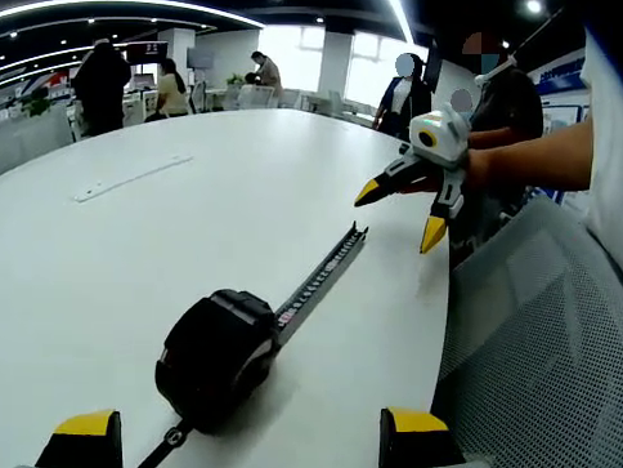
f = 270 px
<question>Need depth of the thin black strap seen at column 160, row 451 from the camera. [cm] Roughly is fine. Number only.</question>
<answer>12</answer>
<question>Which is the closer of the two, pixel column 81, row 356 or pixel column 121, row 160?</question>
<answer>pixel column 81, row 356</answer>
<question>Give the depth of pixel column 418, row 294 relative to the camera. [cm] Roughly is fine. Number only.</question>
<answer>33</answer>
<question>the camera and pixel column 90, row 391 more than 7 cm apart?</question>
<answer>yes</answer>
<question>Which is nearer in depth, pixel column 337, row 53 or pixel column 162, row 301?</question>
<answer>pixel column 162, row 301</answer>
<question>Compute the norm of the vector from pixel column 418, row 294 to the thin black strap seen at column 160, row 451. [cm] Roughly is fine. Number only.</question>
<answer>32</answer>
